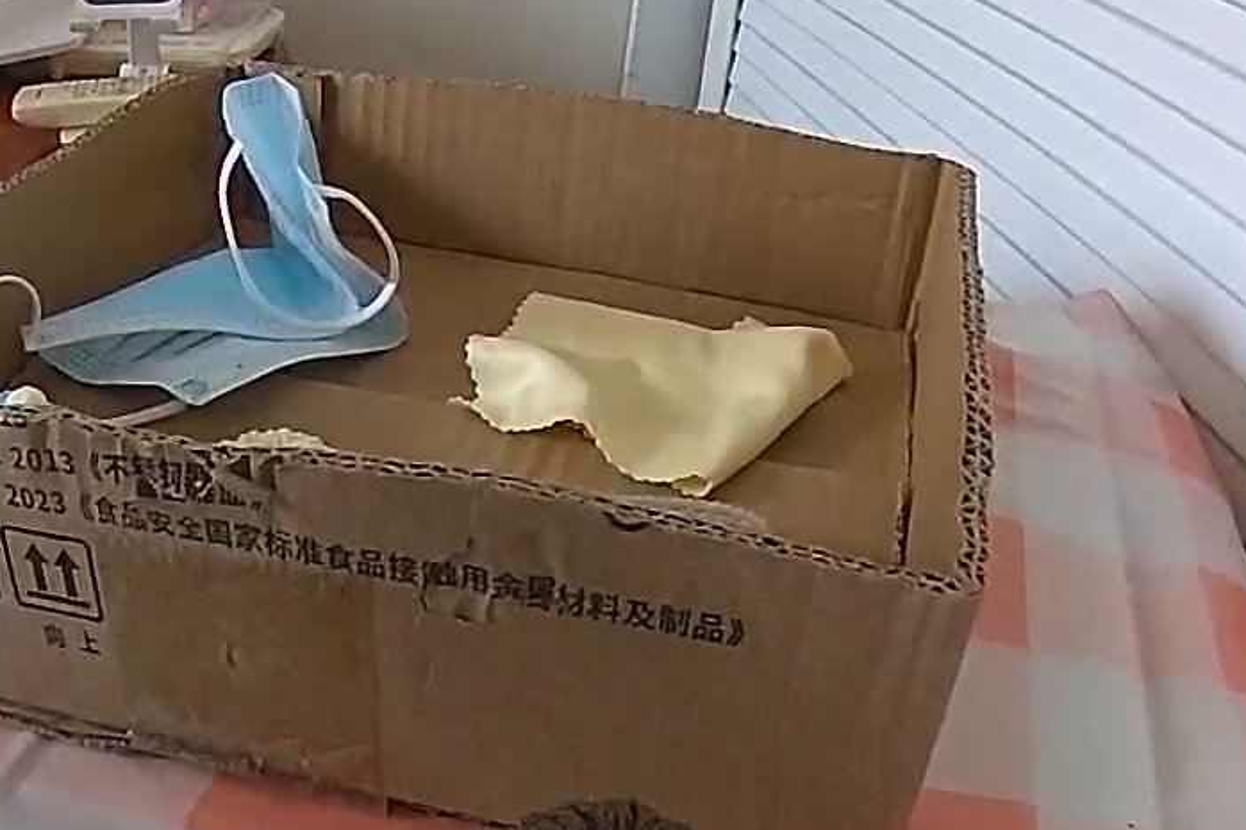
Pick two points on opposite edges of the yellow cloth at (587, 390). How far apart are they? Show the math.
Actual span ≈ 9.0 cm
Edges: (468, 375), (801, 417)
Apparent span = √((801 - 468)² + (417 - 375)²) = 336 px
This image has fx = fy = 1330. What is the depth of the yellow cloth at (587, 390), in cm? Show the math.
Distance from the camera = focal length × actual span / apparent span = 1330 × 9.0 / 336 = 35.6 cm
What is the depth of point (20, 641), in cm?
25.3
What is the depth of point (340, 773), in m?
0.25
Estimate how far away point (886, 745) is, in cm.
22.0
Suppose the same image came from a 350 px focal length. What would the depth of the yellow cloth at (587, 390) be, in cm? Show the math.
Distance from the camera = focal length × actual span / apparent span = 350 × 9.0 / 336 = 9.4 cm
